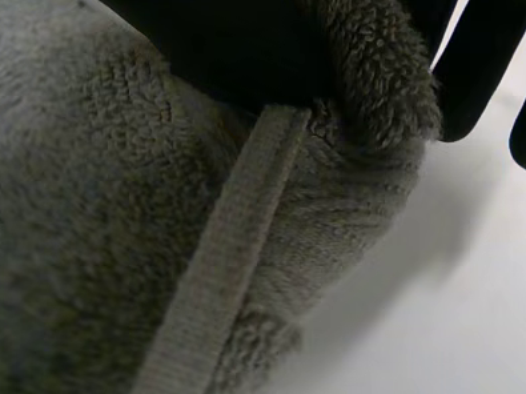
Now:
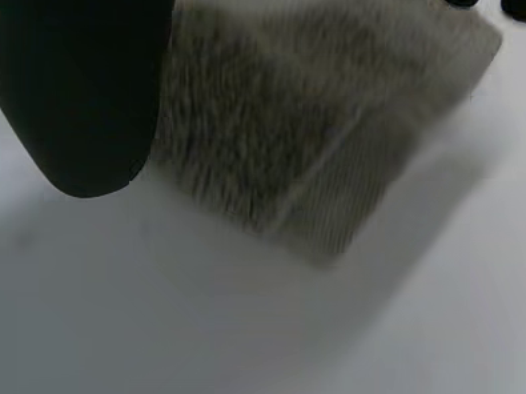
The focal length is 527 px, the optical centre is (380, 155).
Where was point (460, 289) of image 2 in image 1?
out of view
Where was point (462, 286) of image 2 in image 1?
out of view
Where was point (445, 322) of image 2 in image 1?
out of view
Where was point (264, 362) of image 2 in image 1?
out of view
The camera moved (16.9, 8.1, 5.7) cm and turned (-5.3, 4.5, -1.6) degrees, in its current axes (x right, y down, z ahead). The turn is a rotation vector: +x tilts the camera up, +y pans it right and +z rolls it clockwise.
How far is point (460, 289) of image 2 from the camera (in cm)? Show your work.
Match in image 1: out of view, so can't triangulate
Depth by eye ≈ 17.7 cm
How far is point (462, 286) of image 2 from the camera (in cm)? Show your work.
Match in image 1: out of view, so can't triangulate
Depth by eye ≈ 17.9 cm
